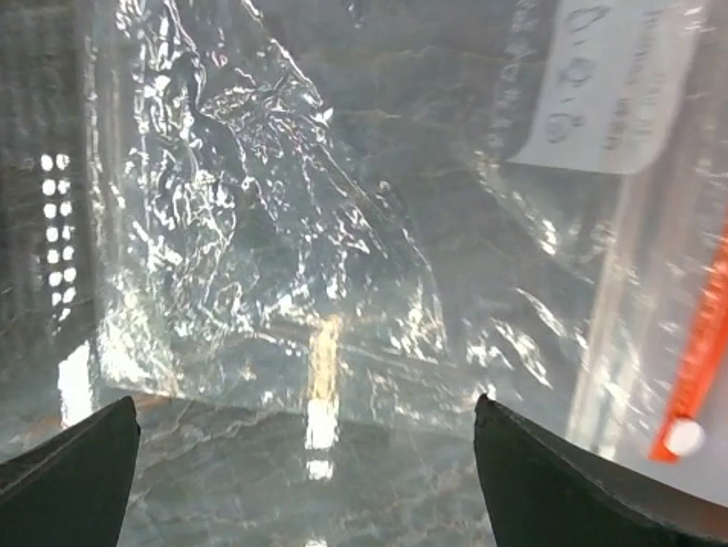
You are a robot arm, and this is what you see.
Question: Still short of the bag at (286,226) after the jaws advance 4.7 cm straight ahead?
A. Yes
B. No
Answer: A

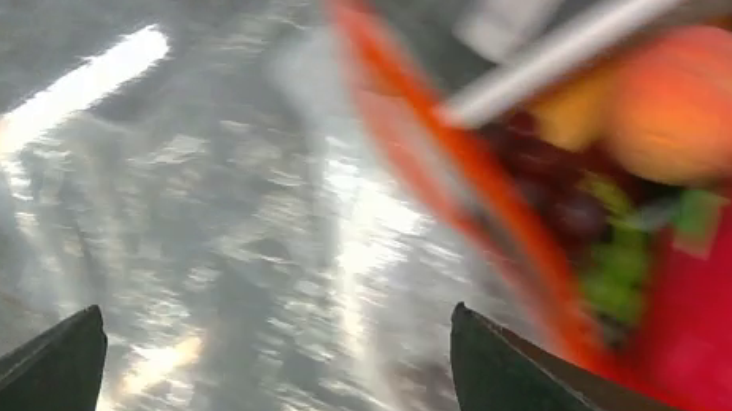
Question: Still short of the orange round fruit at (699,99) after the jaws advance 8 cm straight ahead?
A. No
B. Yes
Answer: B

